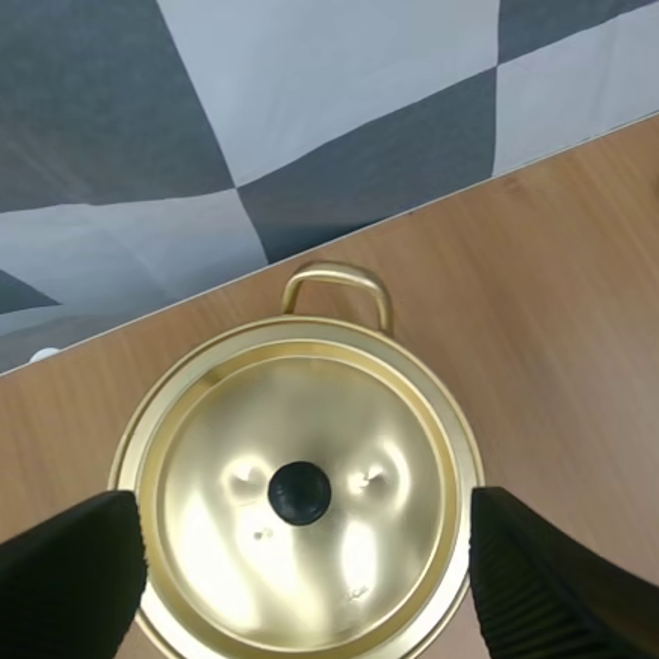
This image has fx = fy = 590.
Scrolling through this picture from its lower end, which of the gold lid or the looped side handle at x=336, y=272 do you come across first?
the gold lid
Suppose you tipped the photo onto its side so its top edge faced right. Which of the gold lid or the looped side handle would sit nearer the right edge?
the looped side handle
